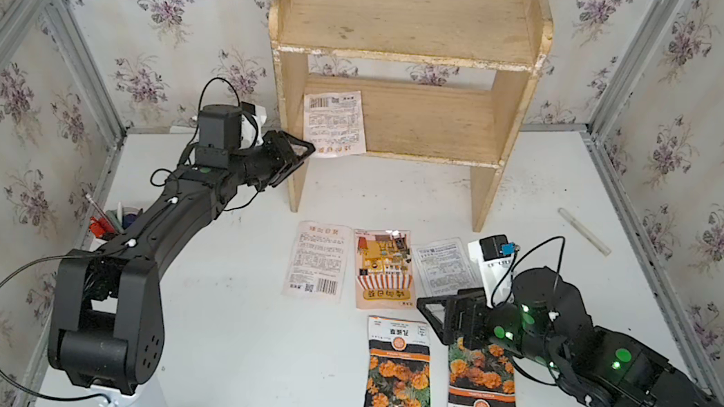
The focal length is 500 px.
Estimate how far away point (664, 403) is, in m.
0.50
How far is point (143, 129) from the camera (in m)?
1.26
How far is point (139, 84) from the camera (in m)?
1.17
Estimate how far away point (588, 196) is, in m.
1.12
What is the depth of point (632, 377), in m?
0.53
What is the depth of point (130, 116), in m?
1.23
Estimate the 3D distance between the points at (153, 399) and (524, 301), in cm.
43.7
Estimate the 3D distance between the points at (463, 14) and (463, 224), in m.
0.44
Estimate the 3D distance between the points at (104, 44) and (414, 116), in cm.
67.8
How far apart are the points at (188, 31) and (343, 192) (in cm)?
47.6
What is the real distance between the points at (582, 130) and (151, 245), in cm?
110.6
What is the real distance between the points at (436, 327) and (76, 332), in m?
0.43
